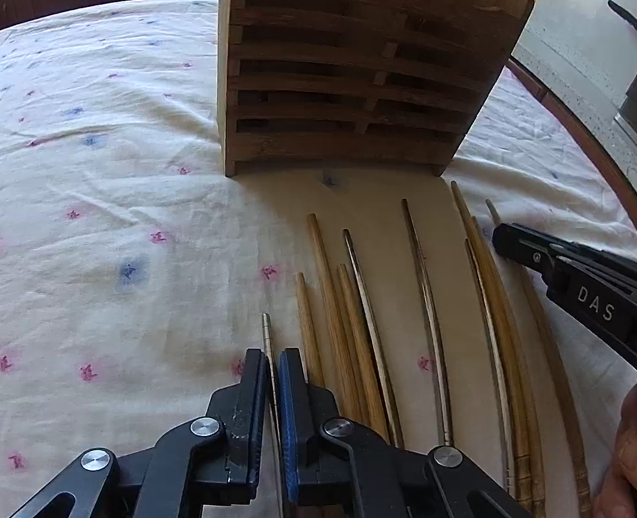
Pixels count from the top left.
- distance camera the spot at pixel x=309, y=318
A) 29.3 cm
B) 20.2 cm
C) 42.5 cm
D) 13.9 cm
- D)
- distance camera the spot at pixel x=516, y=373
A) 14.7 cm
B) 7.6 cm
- A)
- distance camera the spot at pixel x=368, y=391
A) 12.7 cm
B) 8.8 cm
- A)
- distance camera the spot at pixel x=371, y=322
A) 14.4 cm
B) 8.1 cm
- A)
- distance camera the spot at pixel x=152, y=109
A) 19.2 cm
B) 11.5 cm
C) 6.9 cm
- A)
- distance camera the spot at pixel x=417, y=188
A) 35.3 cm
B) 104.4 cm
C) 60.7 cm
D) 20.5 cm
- D)
